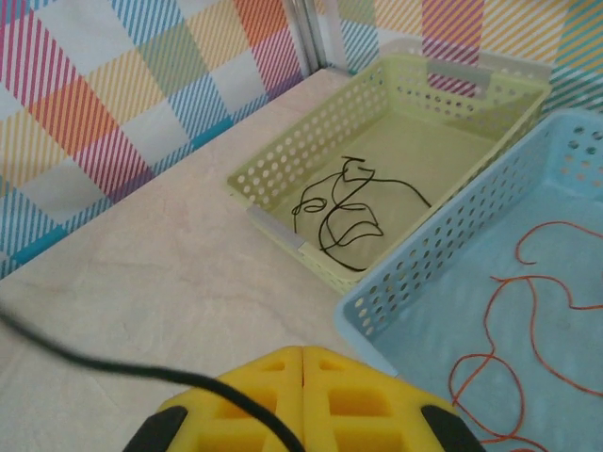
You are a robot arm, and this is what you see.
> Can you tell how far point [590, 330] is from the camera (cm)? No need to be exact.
around 28 cm
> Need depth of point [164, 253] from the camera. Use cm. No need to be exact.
around 48 cm
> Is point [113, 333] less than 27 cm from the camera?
no
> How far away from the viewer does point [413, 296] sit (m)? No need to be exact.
around 0.33 m
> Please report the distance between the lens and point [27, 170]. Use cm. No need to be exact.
around 54 cm
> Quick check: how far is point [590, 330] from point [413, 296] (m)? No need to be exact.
around 0.13 m
